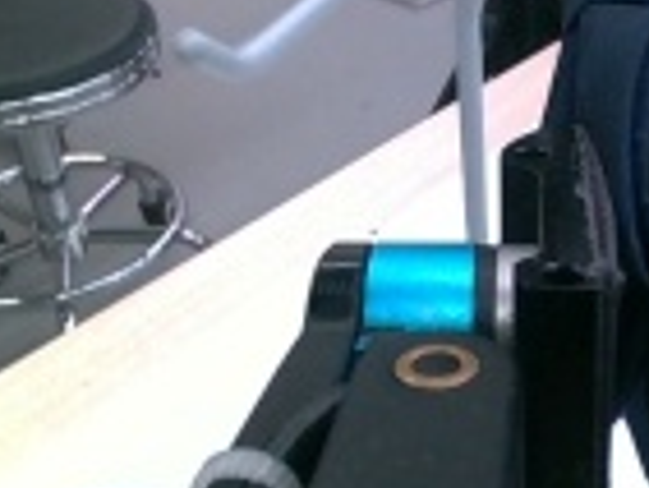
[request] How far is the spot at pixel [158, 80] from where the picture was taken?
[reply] Around 199 cm.
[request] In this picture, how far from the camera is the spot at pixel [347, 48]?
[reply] Approximately 203 cm.
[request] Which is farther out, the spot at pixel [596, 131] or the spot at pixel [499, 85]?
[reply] The spot at pixel [499, 85] is the farther one.
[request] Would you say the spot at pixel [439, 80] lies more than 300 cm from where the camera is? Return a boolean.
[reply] false
